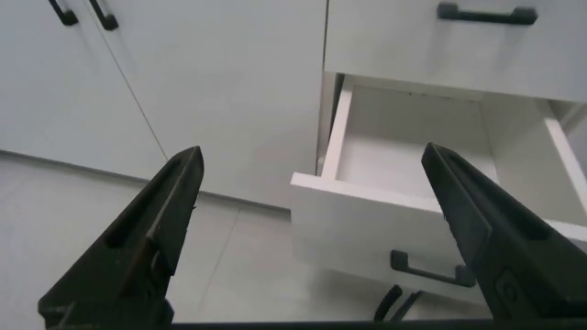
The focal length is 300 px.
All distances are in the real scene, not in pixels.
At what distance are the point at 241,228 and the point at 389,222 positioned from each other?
1.891 ft

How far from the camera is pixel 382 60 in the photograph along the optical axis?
0.392 meters

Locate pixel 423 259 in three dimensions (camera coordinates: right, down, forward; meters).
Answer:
(0.167, 0.114, 0.373)

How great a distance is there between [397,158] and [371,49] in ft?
0.780

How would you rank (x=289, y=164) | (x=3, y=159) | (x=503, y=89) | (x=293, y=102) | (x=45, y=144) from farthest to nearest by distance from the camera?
(x=3, y=159), (x=45, y=144), (x=289, y=164), (x=293, y=102), (x=503, y=89)

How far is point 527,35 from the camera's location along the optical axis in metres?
0.329

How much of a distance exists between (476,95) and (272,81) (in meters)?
0.458

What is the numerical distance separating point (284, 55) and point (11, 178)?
1086mm

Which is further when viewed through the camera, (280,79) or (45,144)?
(45,144)

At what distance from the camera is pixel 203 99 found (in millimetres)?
528

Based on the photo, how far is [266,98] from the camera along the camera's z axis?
0.492 meters

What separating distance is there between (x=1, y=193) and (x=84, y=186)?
0.258m

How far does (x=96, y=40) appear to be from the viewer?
18.82 inches

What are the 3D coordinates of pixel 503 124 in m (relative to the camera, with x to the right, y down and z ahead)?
(0.381, -0.082, 0.527)

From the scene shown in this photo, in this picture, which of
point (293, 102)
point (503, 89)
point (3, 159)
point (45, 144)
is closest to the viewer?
point (503, 89)

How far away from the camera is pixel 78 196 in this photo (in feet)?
3.058

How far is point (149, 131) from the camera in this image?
644mm

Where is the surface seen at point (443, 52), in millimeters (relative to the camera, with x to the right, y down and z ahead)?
(190, -146, 366)

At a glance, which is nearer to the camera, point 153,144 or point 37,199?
point 153,144

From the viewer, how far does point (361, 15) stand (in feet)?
1.159

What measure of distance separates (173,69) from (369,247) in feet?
1.345

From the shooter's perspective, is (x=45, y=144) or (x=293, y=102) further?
(x=45, y=144)

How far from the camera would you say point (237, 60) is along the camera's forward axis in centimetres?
44.5
